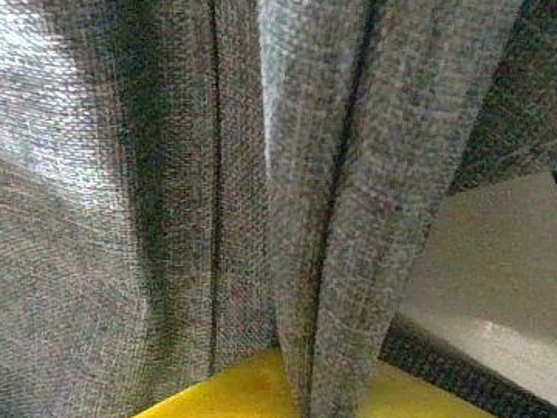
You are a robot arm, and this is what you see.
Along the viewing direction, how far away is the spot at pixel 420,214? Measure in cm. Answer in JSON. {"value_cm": 6.3}
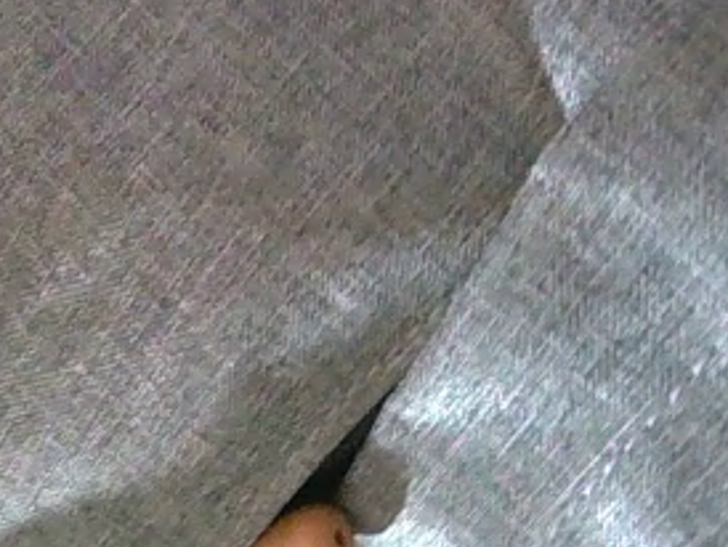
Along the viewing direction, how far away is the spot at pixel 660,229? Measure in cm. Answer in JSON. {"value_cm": 10.1}
